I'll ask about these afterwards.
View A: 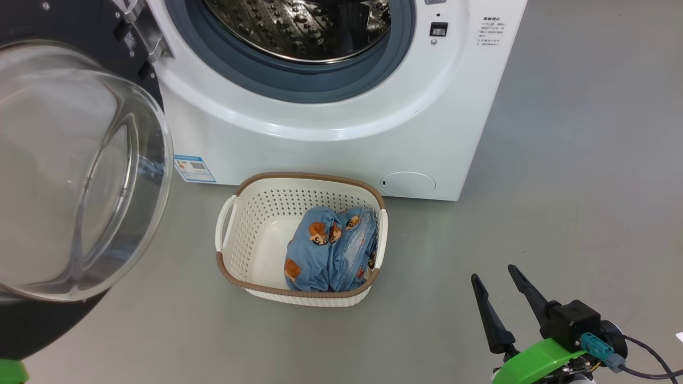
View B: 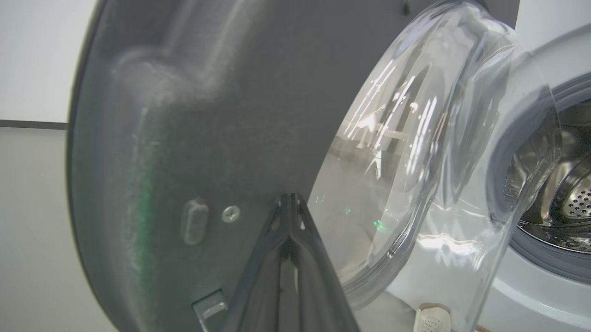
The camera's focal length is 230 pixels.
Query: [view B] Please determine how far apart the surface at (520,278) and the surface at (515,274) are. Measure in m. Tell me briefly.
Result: Somewhere around 0.011 m.
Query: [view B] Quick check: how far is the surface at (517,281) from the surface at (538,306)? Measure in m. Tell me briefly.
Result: Approximately 0.051 m.
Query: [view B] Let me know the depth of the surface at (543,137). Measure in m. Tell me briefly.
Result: I'd estimate 0.306 m.
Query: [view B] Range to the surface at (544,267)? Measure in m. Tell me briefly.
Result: The camera is 0.350 m from the surface at (544,267).
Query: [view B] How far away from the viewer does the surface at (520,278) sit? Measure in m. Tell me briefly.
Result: The depth is 0.376 m.
